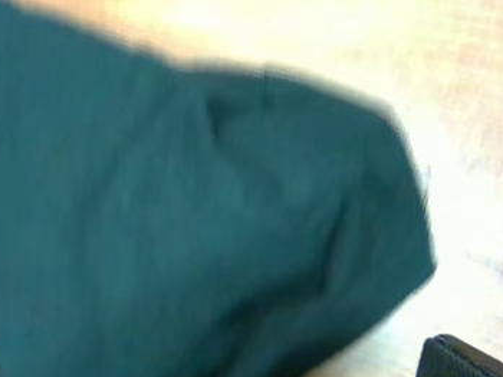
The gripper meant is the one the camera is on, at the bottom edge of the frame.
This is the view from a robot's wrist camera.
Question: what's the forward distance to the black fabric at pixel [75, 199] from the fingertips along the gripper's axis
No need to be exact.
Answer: 7 inches

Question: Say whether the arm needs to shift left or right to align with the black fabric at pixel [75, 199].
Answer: left

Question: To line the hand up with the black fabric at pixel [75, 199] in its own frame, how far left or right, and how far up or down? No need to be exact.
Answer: left 3 inches, then down 2 inches

